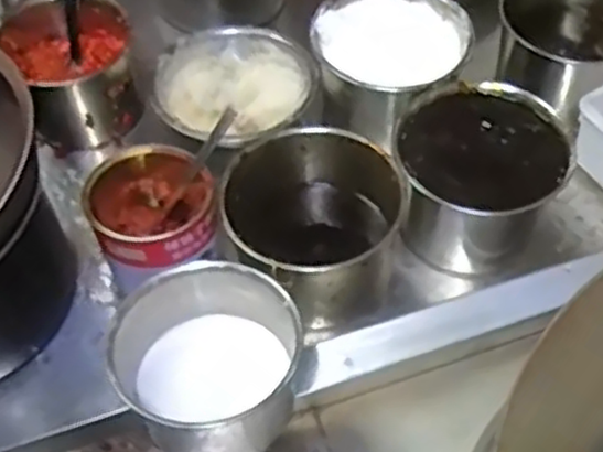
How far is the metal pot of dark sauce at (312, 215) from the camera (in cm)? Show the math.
Edges: (314, 126), (314, 329)
Physical size ≈ 18.1 cm
Size in pixels = 329 − 126 = 203 px
Focal length ≈ 790 px
Depth = focal length × physical size / size in pixels = 790 × 18.1 / 203 = 70.4 cm
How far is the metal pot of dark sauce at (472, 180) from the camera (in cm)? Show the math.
Edges: (484, 82), (484, 274)
Physical size ≈ 18.5 cm
Size in pixels = 274 − 82 = 192 px
Depth = focal length × physical size / size in pixels = 790 × 18.5 / 192 = 76.1 cm
